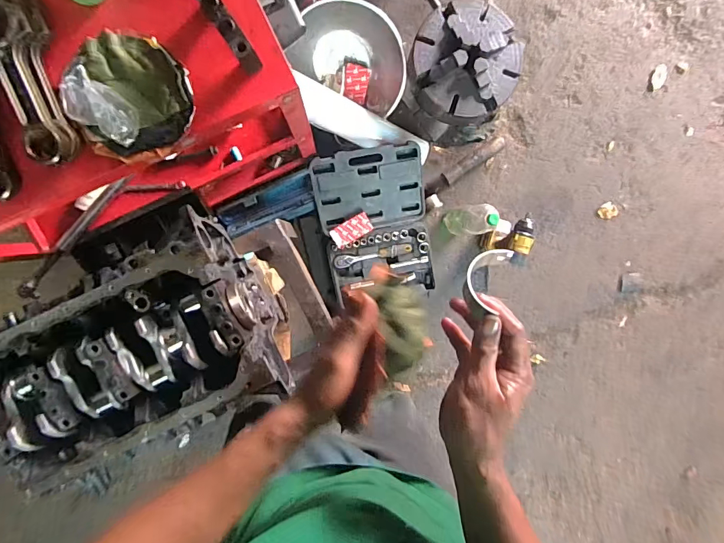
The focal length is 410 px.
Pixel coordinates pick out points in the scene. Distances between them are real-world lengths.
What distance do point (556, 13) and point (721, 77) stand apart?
68.7 centimetres

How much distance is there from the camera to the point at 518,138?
1390 mm

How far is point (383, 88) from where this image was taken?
4.137ft

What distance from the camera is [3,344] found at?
2.315ft

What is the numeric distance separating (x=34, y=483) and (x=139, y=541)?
1.962 feet

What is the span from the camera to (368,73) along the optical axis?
1267 mm

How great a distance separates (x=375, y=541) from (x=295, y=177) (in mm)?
1052

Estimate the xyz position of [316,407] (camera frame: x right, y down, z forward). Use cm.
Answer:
(-3.9, 12.0, 36.7)

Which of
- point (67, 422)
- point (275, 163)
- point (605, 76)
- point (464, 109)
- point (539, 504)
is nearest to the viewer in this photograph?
point (67, 422)

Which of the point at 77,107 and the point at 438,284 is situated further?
the point at 438,284

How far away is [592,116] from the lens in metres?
1.420

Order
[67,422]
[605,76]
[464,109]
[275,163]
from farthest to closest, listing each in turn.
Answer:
[605,76] > [275,163] > [464,109] > [67,422]

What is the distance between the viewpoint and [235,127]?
0.946m

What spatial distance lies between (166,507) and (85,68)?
23.12 inches

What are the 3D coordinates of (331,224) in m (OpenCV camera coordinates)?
(-0.092, -0.149, 1.300)

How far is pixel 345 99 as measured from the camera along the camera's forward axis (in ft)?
4.139

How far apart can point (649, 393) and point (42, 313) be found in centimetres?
191.3

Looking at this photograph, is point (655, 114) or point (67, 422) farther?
point (655, 114)

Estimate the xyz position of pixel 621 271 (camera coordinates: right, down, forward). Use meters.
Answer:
(0.970, -0.002, 1.489)

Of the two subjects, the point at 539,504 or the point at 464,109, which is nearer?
the point at 464,109

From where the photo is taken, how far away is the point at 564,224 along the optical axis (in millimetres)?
1457

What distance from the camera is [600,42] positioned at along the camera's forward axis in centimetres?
139.4

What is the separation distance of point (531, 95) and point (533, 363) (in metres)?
0.958
